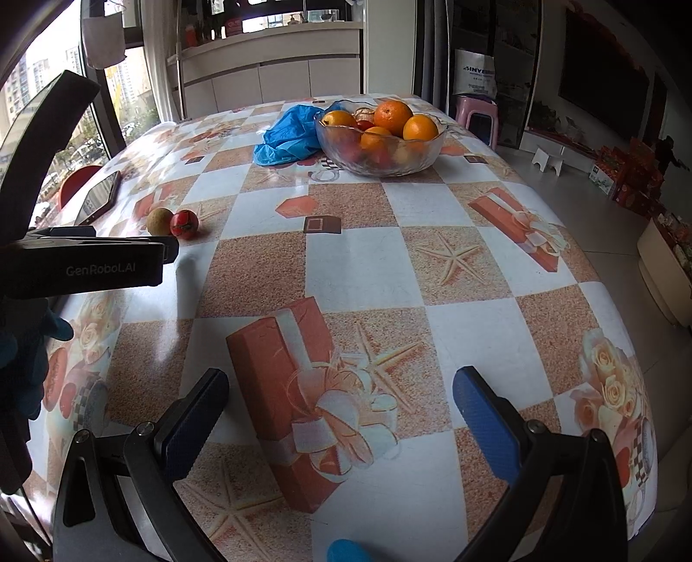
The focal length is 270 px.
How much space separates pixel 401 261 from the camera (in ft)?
0.517

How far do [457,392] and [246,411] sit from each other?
94 mm

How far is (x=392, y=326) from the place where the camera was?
13.1 cm

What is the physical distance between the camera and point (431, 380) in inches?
4.44

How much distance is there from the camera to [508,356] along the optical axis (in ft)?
0.382

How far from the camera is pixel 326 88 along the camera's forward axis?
1.187m

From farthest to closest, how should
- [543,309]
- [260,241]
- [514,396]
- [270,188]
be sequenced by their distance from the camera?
1. [270,188]
2. [260,241]
3. [543,309]
4. [514,396]

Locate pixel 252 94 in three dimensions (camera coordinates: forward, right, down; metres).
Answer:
(1.157, -0.508, -1.174)

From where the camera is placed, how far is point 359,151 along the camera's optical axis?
19.1 centimetres

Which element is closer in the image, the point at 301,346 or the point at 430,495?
the point at 430,495

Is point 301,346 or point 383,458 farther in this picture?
point 301,346

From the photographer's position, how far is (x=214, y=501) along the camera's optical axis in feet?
0.256

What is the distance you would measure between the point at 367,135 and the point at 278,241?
0.343 ft

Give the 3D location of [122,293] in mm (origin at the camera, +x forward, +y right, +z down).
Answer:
(149, -161, -1)

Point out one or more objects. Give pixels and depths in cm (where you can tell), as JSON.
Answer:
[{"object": "bench", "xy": [542, 160], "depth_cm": 150.6}, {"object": "white bag", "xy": [478, 74]}]

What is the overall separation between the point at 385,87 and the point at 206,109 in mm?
1055

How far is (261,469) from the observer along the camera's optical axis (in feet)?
0.294

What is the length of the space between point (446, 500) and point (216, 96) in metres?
1.810
